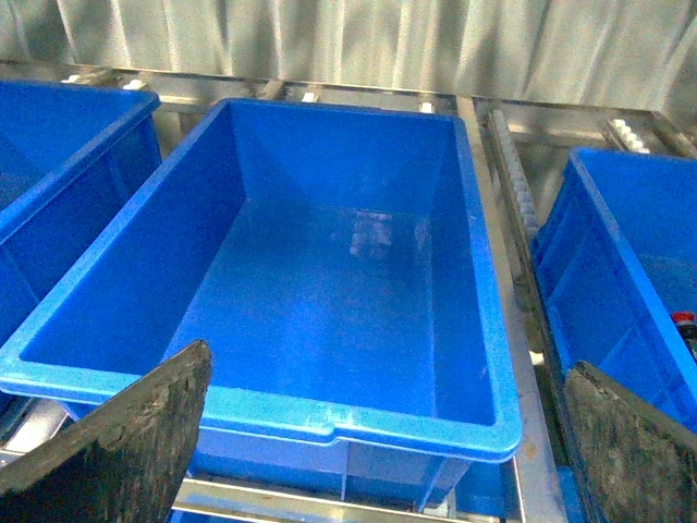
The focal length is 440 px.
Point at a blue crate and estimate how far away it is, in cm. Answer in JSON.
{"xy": [308, 239], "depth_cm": 68.5}
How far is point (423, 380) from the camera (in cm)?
48.8
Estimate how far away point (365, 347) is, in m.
0.523
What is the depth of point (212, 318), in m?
0.545
